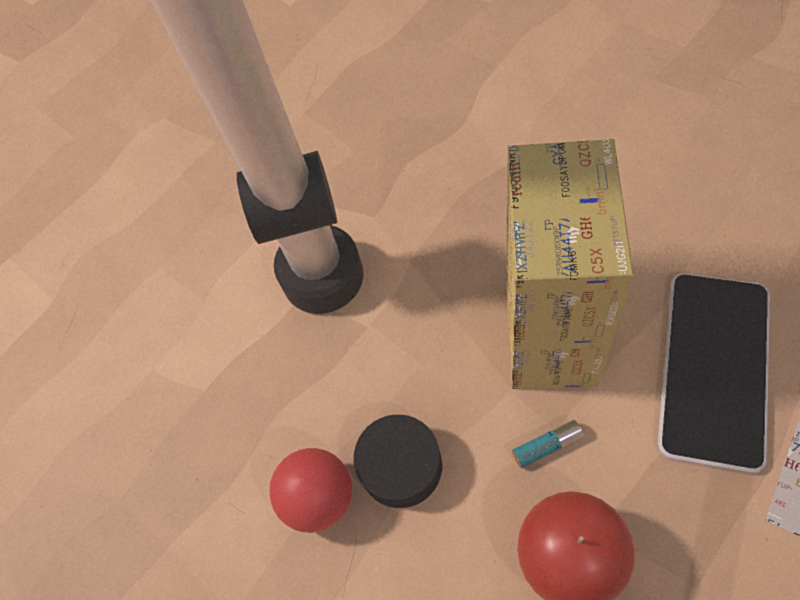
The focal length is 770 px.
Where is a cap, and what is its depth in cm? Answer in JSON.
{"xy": [398, 461], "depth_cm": 53.2}
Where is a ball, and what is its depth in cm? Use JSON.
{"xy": [310, 490], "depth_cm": 50.2}
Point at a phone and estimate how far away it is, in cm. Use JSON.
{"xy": [716, 374], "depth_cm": 55.3}
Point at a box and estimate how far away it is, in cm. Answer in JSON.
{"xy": [564, 261], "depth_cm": 42.2}
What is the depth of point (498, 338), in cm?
59.4
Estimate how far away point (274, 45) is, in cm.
76.3
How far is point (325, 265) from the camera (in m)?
0.585
